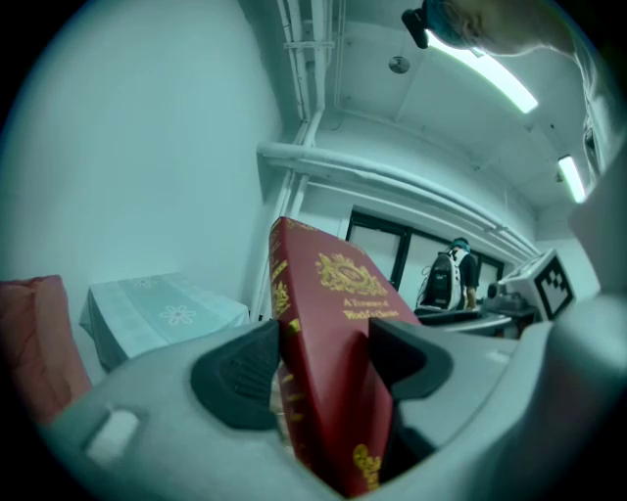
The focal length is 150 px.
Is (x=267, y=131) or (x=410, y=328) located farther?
(x=267, y=131)

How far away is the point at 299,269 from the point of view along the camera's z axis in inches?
4.41

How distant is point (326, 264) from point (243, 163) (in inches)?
63.50

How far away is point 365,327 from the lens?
9.8 centimetres

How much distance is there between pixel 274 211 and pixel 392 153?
1735 mm

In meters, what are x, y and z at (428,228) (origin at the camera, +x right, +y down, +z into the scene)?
(1.626, -0.309, 1.880)

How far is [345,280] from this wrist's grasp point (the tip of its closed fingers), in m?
0.034

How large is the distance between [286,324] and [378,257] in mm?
2260

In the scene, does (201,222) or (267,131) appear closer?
(201,222)

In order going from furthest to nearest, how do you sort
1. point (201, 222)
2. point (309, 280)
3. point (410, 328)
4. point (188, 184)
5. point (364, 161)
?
point (364, 161), point (201, 222), point (188, 184), point (309, 280), point (410, 328)

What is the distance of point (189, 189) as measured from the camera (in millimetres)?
780

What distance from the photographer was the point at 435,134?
1.598 meters

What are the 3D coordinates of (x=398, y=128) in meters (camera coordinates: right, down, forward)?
(1.170, -1.790, 1.652)

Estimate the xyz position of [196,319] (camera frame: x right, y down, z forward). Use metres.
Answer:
(-0.564, 0.324, 0.522)

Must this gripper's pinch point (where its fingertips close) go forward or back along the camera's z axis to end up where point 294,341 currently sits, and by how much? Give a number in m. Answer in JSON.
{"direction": "back", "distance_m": 0.036}

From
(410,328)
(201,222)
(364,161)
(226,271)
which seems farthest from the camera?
(226,271)

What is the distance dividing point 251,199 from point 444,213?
8.847 ft

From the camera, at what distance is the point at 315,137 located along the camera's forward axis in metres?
1.692

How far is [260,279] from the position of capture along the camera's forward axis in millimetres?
1651

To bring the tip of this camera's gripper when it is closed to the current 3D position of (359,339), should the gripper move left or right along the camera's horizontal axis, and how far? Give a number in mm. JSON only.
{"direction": "right", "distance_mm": 19}

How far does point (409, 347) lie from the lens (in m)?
0.051

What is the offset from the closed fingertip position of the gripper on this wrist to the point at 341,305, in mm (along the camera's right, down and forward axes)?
(9, -12, -6)

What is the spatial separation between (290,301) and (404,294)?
252.1 centimetres

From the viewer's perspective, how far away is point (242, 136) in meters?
1.078

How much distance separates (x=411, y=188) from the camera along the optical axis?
1436mm

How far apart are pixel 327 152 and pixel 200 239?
1412 mm

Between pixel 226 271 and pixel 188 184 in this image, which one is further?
pixel 226 271
